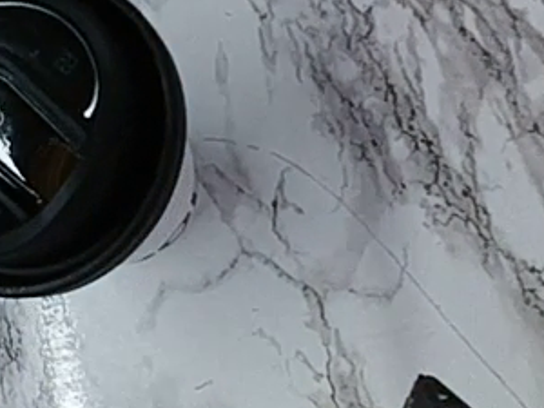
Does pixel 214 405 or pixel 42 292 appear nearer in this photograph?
pixel 42 292

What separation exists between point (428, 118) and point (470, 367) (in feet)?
0.349

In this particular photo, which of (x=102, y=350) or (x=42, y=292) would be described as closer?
(x=42, y=292)

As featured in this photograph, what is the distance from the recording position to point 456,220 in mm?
258

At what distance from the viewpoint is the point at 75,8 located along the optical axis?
0.469 ft

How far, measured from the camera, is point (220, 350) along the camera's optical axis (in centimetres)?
25.5

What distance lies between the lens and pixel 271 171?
26.4 cm

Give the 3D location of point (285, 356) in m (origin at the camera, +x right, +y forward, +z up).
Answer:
(0.007, 0.254, -0.063)

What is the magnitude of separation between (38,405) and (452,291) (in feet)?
0.600

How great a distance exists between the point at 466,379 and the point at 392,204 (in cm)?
8.1

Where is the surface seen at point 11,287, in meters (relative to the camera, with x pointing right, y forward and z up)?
(-0.062, 0.143, -0.022)

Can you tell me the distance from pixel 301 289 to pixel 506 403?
0.336 ft

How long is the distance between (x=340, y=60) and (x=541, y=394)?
170 millimetres

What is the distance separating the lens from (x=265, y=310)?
0.843ft

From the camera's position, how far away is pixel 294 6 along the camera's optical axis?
27.3 centimetres

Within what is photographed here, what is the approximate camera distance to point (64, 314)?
25.9cm

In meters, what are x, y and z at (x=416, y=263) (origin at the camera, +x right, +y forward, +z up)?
(0.060, 0.257, -0.026)

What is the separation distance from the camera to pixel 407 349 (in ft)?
0.828

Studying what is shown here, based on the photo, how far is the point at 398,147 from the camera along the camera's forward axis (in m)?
0.263

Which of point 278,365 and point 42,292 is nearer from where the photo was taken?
point 42,292

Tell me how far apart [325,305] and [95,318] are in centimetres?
9.7
